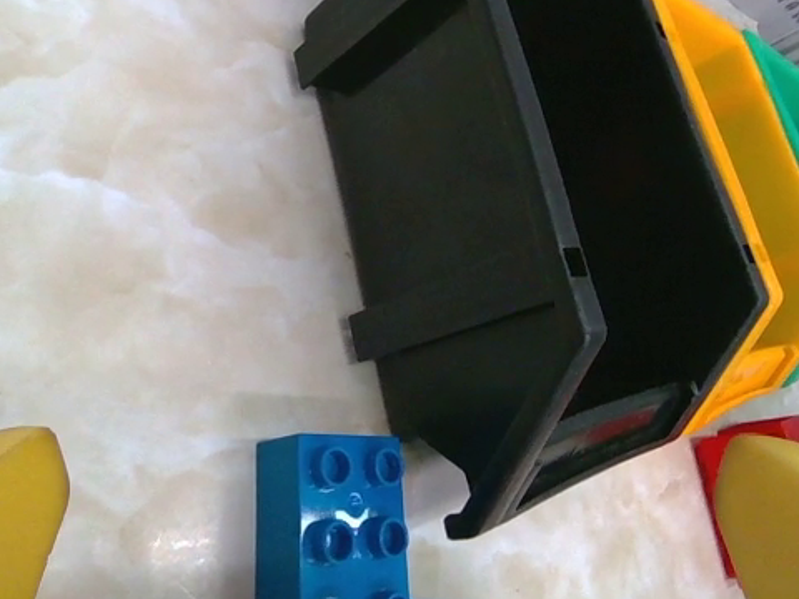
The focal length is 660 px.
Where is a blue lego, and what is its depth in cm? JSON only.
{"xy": [332, 533], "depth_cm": 14.8}
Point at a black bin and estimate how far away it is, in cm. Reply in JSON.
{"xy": [560, 283], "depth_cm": 14.1}
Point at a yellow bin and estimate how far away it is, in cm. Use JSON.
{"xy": [798, 255], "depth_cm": 30.9}
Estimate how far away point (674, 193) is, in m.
0.23
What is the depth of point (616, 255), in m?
0.25
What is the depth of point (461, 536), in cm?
15.9
